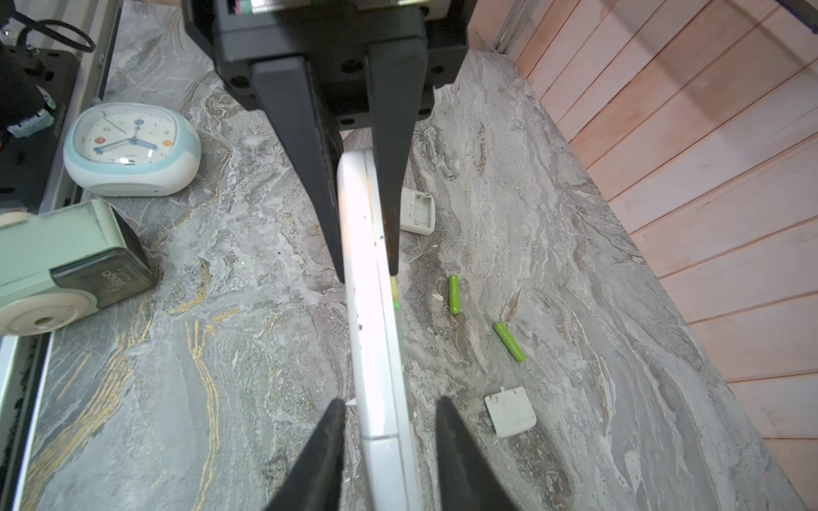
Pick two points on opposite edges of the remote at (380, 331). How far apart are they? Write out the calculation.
True size ≈ 1.5 cm
Opposite edges: (350, 336), (398, 329)
Size in the image = √((398 − 350)² + (336 − 329)²) = 49 px
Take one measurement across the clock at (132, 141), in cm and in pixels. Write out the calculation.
True size ≈ 9.1 cm
Opposite edges: (132, 102), (132, 196)
Size in the image = 196 − 102 = 94 px
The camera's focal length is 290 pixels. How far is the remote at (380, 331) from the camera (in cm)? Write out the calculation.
Distance = focal length × true size ÷ size in the image = 290 × 1.5 ÷ 49 = 8.9 cm
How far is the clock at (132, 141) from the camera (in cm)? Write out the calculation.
Distance = focal length × true size ÷ size in the image = 290 × 9.1 ÷ 94 = 28.1 cm
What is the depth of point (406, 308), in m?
0.31
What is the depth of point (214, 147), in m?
0.34
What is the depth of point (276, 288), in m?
0.28
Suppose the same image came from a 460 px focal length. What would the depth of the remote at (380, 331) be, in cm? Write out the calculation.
Distance = focal length × true size ÷ size in the image = 460 × 1.5 ÷ 49 = 14.1 cm
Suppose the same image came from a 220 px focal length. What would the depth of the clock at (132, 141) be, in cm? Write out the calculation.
Distance = focal length × true size ÷ size in the image = 220 × 9.1 ÷ 94 = 21.3 cm
